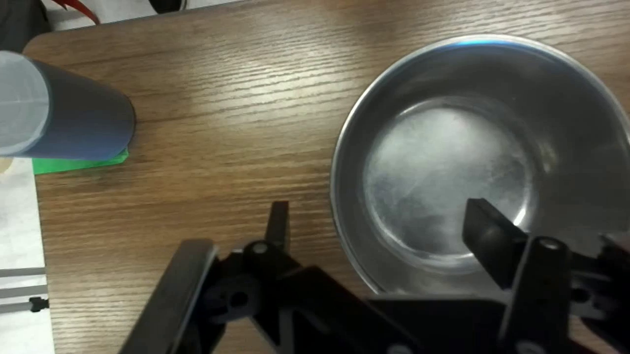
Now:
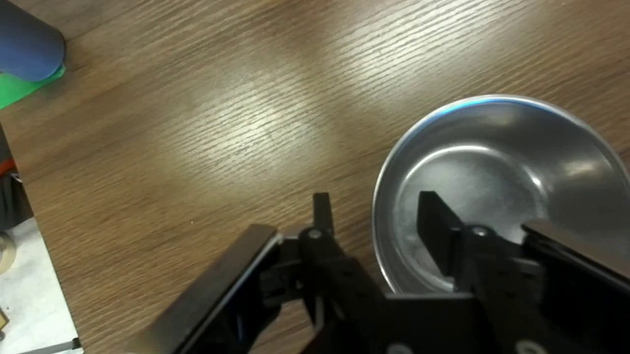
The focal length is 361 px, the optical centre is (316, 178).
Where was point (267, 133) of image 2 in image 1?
hidden
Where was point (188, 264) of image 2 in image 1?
out of view
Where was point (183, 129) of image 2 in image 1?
hidden
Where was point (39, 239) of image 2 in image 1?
hidden
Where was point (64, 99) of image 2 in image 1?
[115, 186]
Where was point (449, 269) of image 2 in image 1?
on the gripper
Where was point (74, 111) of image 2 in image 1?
[123, 205]
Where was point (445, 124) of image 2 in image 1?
moved
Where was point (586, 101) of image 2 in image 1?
out of view
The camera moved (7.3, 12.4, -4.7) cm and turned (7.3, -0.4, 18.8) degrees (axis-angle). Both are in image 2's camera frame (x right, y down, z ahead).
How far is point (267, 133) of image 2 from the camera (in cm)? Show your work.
Same point in image 1: hidden, so can't triangulate
Depth by eye: about 23.9 cm
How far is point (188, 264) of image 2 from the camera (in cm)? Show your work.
Same point in image 1: out of view, so can't triangulate
Depth by eye: about 23.9 cm
